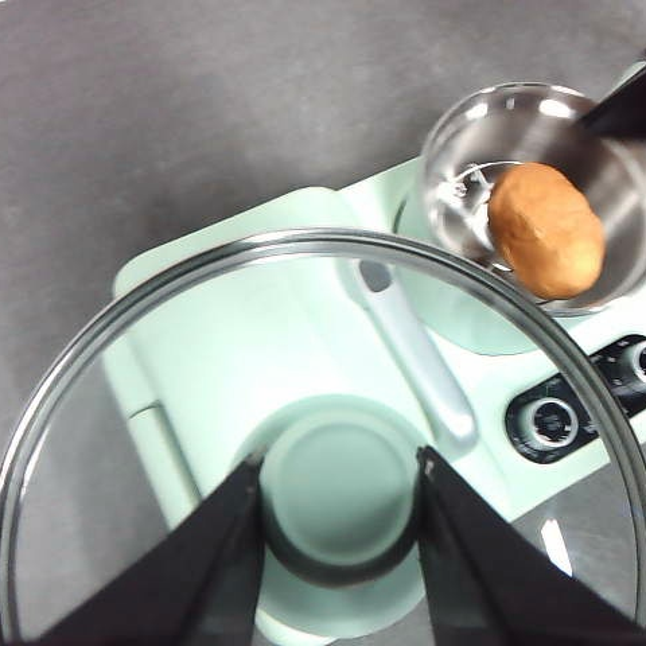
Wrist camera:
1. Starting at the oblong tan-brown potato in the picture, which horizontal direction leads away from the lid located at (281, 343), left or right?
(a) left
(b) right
(b) right
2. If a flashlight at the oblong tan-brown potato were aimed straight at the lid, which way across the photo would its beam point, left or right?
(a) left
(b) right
(a) left
